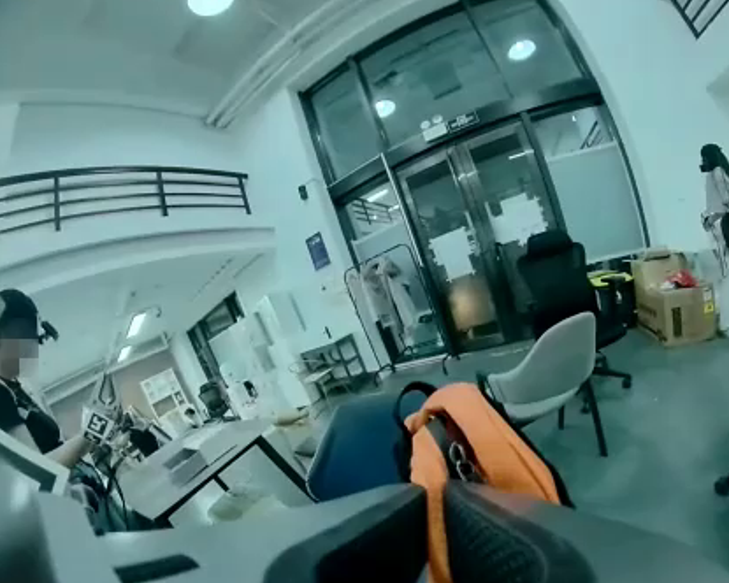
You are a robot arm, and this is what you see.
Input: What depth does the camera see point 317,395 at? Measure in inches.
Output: 145
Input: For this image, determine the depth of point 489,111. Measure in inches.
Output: 103
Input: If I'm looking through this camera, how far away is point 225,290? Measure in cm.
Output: 501
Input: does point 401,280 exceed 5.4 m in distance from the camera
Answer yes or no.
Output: No
